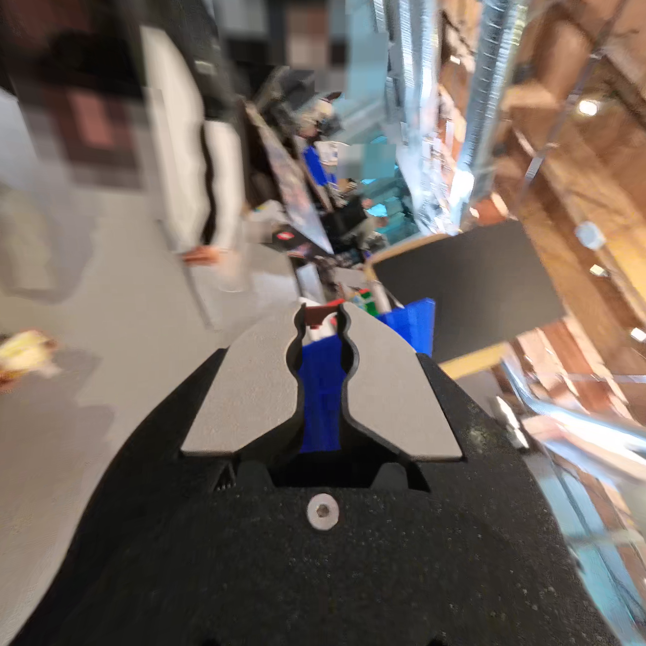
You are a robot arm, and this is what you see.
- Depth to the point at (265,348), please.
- Around 95mm.
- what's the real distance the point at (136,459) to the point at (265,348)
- Around 46mm.
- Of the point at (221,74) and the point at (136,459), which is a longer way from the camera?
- The point at (221,74).
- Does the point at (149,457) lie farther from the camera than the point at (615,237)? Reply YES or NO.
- NO.
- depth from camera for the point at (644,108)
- Around 2296mm.
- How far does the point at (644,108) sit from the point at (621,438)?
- Around 3294mm.
